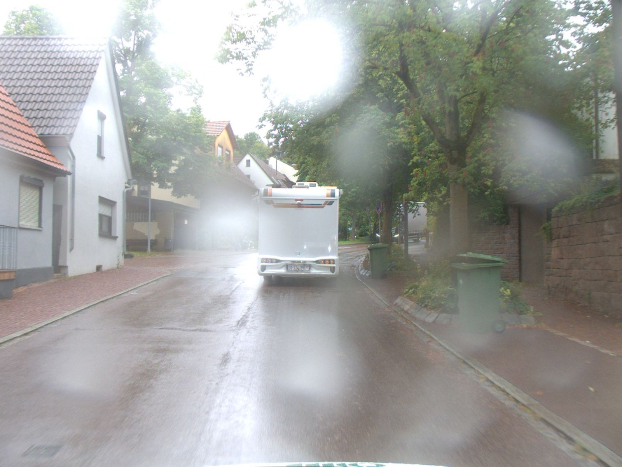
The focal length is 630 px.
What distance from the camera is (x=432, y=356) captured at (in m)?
7.91

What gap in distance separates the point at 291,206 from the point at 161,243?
75.5ft

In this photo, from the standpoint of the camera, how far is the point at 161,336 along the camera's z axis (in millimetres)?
9043

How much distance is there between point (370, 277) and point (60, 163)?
9.89m

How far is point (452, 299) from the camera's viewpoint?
1061 cm

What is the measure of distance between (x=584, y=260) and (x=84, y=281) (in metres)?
11.9

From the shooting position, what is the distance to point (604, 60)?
30.9 ft

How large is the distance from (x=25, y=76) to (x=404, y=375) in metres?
16.5

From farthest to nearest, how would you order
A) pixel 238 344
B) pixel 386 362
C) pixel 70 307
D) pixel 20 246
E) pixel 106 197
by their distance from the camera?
pixel 106 197 > pixel 20 246 > pixel 70 307 > pixel 238 344 > pixel 386 362

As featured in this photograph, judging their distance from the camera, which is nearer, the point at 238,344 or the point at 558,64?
the point at 238,344

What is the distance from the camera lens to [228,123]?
47582 mm

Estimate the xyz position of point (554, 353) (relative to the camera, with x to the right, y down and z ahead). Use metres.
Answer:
(3.01, 1.42, 7.79)

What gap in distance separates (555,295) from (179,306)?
811 centimetres

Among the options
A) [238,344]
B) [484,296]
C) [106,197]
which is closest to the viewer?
[238,344]

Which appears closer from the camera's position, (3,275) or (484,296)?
(484,296)

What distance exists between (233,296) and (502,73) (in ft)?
24.1

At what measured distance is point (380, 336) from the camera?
9.25m

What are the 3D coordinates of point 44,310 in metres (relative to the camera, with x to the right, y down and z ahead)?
(-4.81, 1.33, 11.31)

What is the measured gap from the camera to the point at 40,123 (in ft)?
56.2

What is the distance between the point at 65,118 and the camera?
1739 centimetres

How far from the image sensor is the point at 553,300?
13089mm

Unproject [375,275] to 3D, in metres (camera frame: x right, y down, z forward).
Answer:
(2.09, 1.29, 20.32)

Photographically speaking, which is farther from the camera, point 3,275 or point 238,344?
point 3,275
